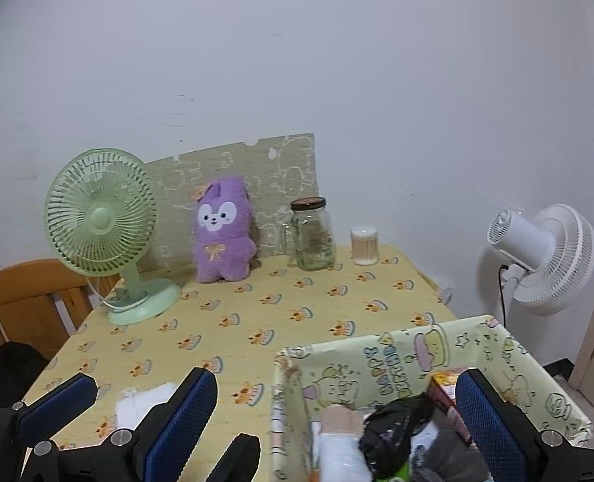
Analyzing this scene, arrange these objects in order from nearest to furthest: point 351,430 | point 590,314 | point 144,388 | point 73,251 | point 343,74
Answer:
point 351,430
point 144,388
point 73,251
point 343,74
point 590,314

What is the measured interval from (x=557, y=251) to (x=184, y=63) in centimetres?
95.6

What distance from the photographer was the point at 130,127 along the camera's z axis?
0.655 m

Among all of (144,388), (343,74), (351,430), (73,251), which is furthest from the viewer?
(343,74)

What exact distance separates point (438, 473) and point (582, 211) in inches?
41.23

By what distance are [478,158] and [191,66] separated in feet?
2.403

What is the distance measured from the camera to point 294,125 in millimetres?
676

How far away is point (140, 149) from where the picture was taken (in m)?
0.673

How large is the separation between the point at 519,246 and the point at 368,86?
49.5 cm

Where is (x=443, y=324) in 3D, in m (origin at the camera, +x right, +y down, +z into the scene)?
(0.124, 0.069, 0.239)

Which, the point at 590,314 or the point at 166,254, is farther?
the point at 590,314

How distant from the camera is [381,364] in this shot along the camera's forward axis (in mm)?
239

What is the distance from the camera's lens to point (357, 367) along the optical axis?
0.239m

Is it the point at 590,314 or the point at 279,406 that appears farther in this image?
the point at 590,314

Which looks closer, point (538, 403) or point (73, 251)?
point (538, 403)

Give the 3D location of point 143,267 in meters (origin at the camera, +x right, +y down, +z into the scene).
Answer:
(-0.408, 0.058, 0.759)

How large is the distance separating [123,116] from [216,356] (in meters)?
0.619

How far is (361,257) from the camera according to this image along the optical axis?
2.091 ft

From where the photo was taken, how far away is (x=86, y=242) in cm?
43.4

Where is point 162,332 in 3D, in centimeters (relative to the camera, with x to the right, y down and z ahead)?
(-23.2, 14.7, 48.3)

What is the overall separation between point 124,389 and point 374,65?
780 mm

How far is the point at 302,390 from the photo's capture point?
0.244m

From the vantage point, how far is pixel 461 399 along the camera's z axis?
92 millimetres
